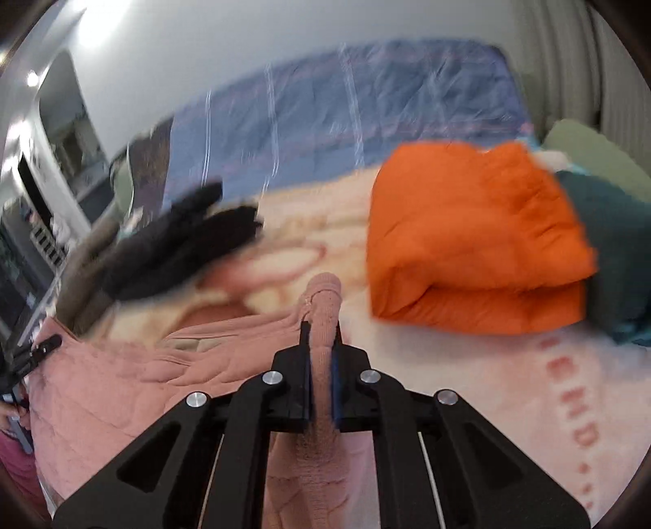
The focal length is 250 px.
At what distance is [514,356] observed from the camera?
0.160 metres

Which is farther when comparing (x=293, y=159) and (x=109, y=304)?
(x=293, y=159)

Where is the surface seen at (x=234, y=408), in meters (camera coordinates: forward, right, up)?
(0.062, -0.026, -0.042)

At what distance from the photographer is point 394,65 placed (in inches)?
26.45

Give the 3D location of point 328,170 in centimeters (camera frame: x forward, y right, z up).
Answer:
(72.6, 1.8, 28.6)

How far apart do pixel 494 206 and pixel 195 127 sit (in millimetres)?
1162

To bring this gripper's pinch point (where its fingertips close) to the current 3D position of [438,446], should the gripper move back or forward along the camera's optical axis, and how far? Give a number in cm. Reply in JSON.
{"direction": "back", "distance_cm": 7.8}

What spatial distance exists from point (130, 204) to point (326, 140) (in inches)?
46.71

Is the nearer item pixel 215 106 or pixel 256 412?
pixel 256 412

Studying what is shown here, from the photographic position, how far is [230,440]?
0.162 feet

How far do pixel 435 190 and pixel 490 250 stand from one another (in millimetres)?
98

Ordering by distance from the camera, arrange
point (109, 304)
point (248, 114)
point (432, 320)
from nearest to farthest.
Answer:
point (432, 320) < point (109, 304) < point (248, 114)

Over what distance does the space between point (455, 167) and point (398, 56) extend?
0.772m

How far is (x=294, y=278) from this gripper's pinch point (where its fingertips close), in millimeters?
191

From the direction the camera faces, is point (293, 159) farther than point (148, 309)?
Yes

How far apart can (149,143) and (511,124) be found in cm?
164.1

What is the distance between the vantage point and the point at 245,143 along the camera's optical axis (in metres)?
0.867

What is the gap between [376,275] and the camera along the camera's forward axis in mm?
200

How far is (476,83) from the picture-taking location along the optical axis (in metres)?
0.599

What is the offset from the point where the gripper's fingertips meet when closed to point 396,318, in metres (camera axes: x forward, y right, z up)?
(0.075, 0.062, -0.009)

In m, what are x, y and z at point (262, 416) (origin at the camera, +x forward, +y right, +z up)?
(0.061, -0.017, -0.043)

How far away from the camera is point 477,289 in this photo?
6.78 inches

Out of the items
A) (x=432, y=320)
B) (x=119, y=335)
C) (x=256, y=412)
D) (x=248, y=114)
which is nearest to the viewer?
(x=256, y=412)

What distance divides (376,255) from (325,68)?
90.0 centimetres

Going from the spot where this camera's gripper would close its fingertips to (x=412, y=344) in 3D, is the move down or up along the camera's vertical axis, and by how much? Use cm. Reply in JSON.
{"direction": "down", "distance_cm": 3.5}

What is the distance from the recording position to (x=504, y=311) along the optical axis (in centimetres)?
17.0

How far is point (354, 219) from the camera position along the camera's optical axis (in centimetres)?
45.3
